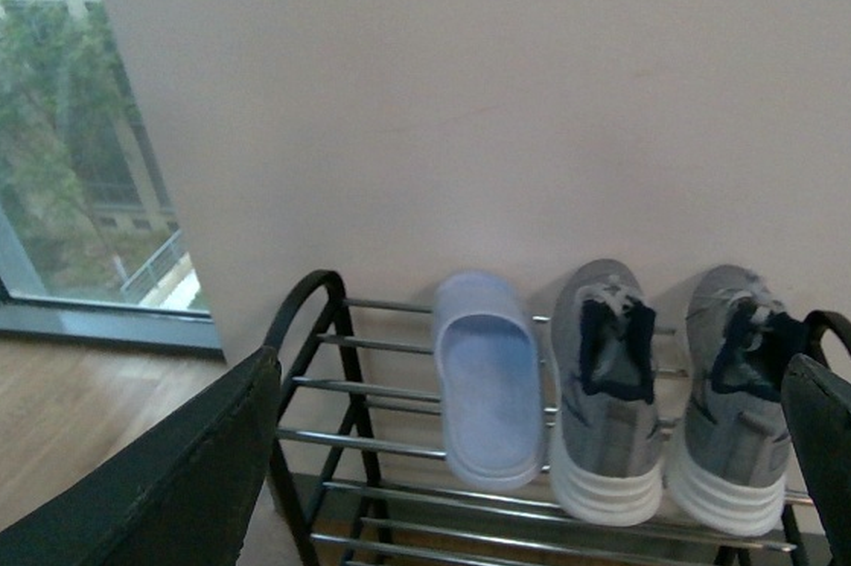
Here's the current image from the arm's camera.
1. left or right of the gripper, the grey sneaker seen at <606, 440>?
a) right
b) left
a
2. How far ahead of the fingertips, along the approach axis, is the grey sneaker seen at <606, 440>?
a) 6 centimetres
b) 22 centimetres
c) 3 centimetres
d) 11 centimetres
b
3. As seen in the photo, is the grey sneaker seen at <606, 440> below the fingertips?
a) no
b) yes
b
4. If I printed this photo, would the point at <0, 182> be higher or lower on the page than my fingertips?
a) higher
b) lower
a
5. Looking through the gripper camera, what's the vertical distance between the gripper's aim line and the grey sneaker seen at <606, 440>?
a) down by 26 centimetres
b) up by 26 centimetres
a
